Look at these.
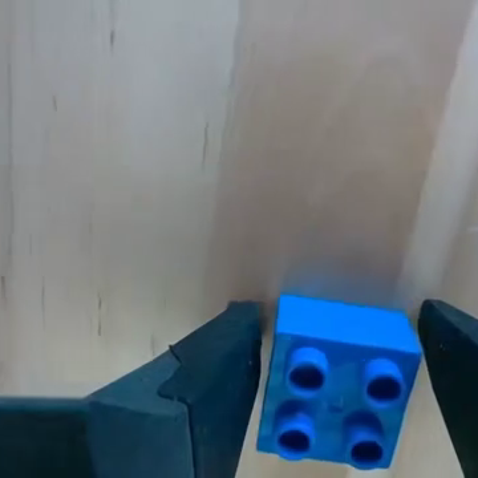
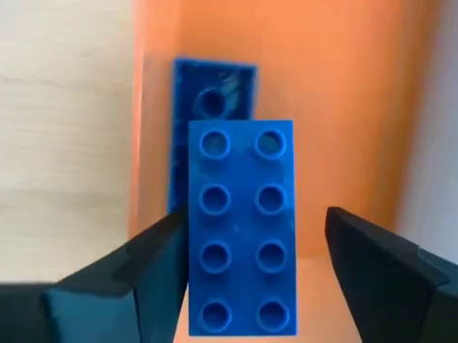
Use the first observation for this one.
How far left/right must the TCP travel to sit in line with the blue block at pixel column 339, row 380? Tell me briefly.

Approximately 0.3cm left.

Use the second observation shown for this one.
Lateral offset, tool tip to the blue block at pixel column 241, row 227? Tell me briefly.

Maybe 0.7cm left.

